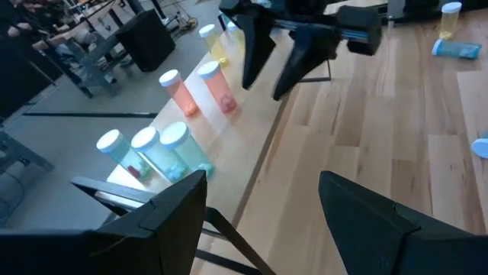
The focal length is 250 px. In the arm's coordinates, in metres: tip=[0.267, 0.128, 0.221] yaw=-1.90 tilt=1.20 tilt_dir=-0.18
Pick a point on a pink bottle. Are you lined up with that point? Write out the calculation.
Pink bottle: at (210, 73)
Going straight down, the gripper lands: below the image
Gap right in the image ≈ -0.064 m
Gap up in the image ≈ 0.186 m
Image right, in the arm's axes = (cos(yaw), sin(yaw)) = (cos(-1.90), sin(-1.90)) = (-0.323, -0.946)
Image up, in the arm's axes = (-sin(yaw), cos(yaw)) = (0.946, -0.323)
Move = gap right × image right + gap up × image up = -0.064 × (-0.323, -0.946) + 0.186 × (0.946, -0.323) = (0.197, 0.000) m
New position = tip + move = (0.267, 0.128) + (0.197, 0.000) = (0.464, 0.128) m
Distance to move = √(0.197² + 0.000²) = 0.197 m
Lined up (within 0.02 m)? 0.197 ≥ 0.02, so no
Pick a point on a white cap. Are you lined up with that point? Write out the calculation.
White cap: at (175, 134)
Going straight down, the gripper lands: below the image
Gap right in the image ≈ -0.092 m
Gap up in the image ≈ 0.102 m
Image right, in the arm's axes = (cos(yaw), sin(yaw)) = (cos(-1.90), sin(-1.90)) = (-0.323, -0.946)
Image up, in the arm's axes = (-sin(yaw), cos(yaw)) = (0.946, -0.323)
Move = gap right × image right + gap up × image up = -0.092 × (-0.323, -0.946) + 0.102 × (0.946, -0.323) = (0.126, 0.054) m
New position = tip + move = (0.267, 0.128) + (0.126, 0.054) = (0.393, 0.182) m
Distance to move = √(0.126² + 0.054²) = 0.137 m
Lined up (within 0.02 m)? 0.137 ≥ 0.02, so no
